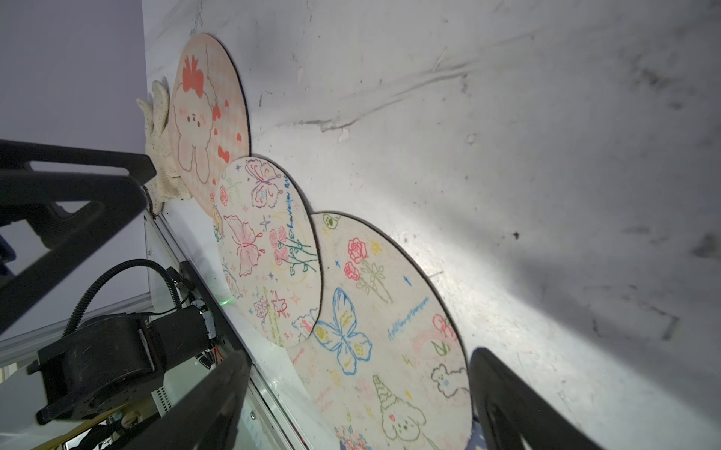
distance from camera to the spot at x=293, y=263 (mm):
212
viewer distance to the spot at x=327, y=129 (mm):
167
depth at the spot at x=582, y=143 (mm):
92
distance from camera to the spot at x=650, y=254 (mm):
86
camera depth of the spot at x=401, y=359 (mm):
160
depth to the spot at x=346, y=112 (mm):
155
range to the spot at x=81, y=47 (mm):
348
